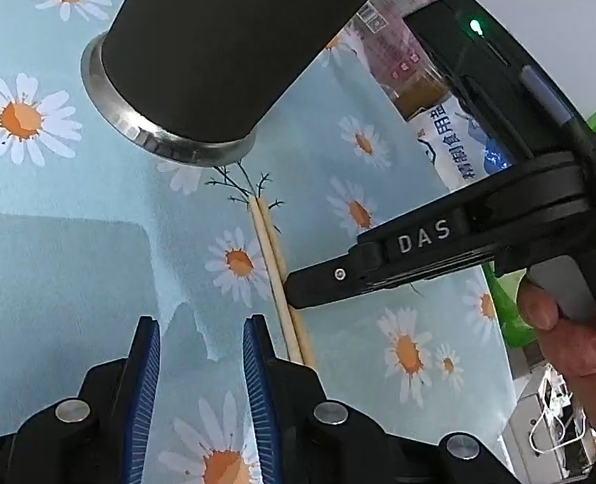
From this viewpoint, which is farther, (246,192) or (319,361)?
(246,192)

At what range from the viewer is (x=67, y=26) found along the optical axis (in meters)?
0.223

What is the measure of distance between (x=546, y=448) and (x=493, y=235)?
75.77 inches

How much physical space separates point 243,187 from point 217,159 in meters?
0.022

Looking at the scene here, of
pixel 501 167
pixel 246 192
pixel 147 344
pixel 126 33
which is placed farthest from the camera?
pixel 501 167

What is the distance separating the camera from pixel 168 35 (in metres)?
0.183

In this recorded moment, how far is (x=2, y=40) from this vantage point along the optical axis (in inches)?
7.26

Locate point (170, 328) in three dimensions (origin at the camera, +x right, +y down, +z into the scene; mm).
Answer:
(-53, 37, 177)

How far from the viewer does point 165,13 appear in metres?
0.176

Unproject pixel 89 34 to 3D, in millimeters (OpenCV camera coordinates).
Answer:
(-127, -133, 233)

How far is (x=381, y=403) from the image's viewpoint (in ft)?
0.791

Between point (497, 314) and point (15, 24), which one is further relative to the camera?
point (497, 314)

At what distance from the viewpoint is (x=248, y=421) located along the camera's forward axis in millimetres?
180

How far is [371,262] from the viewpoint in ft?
0.518

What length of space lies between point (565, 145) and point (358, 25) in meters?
0.352

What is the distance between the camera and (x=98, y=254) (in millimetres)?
170

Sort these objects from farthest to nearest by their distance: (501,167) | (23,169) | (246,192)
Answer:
(501,167) → (246,192) → (23,169)

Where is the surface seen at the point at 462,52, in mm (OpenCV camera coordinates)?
(65, -69, 147)

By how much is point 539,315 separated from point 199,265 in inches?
5.99

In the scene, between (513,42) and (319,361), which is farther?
(319,361)

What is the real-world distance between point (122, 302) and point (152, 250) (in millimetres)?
31

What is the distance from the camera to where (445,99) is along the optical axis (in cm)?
41.9

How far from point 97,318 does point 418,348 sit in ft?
0.706
